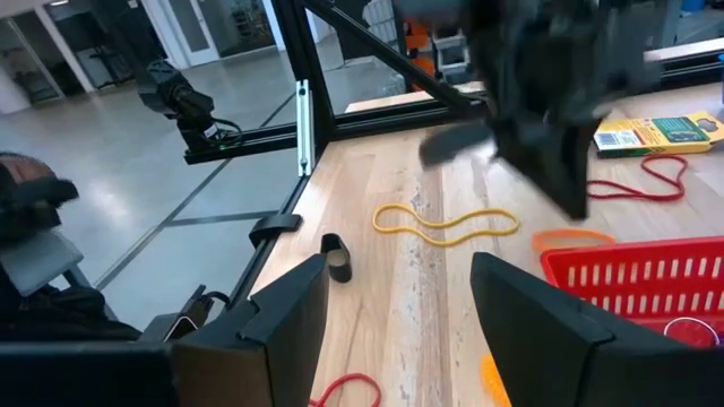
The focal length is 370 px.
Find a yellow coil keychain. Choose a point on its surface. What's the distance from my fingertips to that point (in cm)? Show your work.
Where the fingertips would meet: pixel (399, 267), depth ≈ 10.9 cm
Yellow coil keychain: pixel (436, 225), depth ≈ 36.9 cm
Forward = object depth − fingertip depth = 36.9 − 10.9 = 26.0 cm
Right of the fingertips ≈ 6.2 cm
Down from the fingertips ≈ 0.2 cm
Straight-line distance = √(forward² + right² + down²) = √(26.0² + 6.2² + 0.2²) = 26.7 cm
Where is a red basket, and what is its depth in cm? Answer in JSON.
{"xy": [652, 282], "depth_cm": 22.5}
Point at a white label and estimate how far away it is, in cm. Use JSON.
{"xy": [612, 140], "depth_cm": 40.3}
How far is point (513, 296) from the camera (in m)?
0.081
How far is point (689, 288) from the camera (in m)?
0.223
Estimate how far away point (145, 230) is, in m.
2.315
